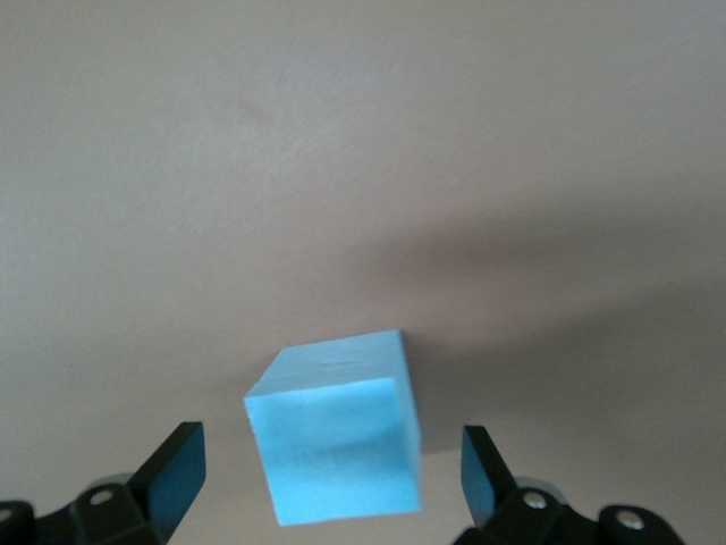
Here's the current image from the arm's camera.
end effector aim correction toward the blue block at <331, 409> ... left 0.1 centimetres / up 1.5 centimetres
